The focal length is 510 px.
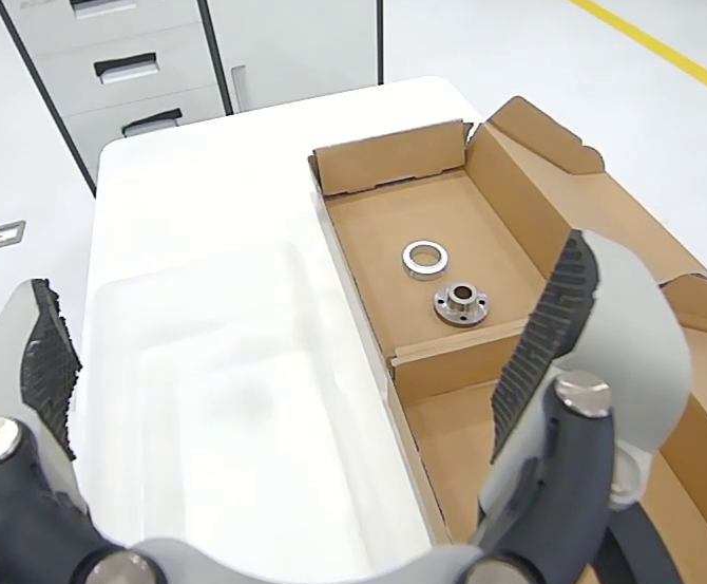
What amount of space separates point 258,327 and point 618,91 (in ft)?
6.761

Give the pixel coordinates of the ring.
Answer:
[422, 255]

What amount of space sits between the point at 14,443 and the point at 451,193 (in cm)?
63.4

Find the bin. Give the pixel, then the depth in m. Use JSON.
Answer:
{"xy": [215, 389], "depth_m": 0.498}

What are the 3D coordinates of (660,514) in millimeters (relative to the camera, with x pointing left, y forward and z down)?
(-235, 412, 172)

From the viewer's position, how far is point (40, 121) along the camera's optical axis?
213.4cm

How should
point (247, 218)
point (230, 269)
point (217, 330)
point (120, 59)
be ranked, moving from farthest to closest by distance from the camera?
point (120, 59) → point (247, 218) → point (230, 269) → point (217, 330)

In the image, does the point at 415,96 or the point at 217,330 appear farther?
the point at 415,96

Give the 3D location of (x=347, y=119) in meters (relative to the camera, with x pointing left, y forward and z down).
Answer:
(0.017, 0.784, -0.271)

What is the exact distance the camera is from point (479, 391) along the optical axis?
1.600 feet

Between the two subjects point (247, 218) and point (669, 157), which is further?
point (669, 157)

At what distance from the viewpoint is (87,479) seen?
1.450 feet

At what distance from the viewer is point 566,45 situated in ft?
7.493

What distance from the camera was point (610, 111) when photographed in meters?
1.945

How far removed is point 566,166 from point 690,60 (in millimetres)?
1957

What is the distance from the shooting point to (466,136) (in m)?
0.677

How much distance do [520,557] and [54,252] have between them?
1.840 m

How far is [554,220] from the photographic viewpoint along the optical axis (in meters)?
0.553

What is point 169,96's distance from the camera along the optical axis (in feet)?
3.458
